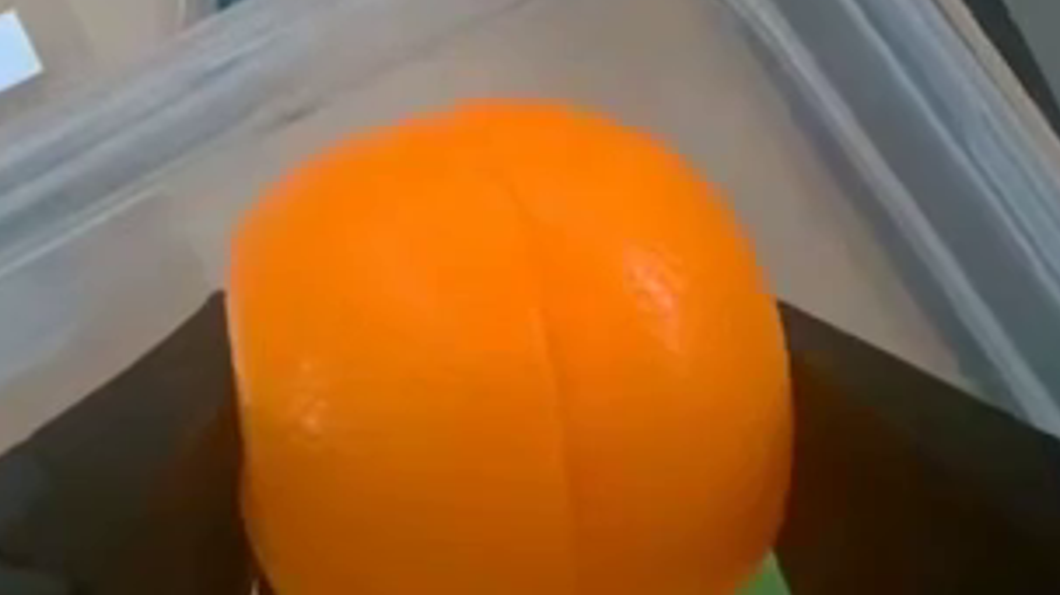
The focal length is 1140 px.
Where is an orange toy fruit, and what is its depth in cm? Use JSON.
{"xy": [505, 316], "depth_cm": 8.3}
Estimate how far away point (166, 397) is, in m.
0.083
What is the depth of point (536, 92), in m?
0.193
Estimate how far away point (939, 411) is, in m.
0.081
